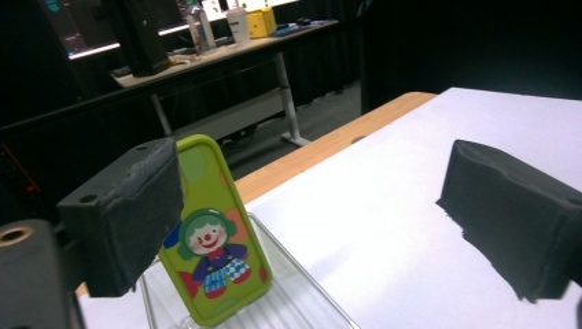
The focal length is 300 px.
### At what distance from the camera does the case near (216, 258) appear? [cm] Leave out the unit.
24.5

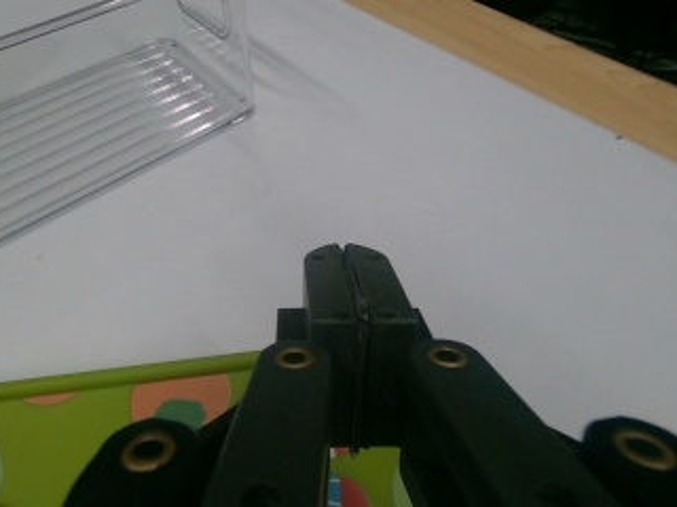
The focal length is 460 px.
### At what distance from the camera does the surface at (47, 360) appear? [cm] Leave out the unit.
15.2

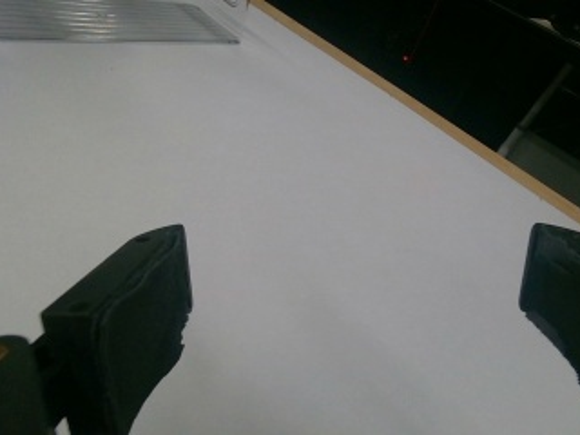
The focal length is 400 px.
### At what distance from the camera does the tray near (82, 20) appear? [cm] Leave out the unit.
35.0

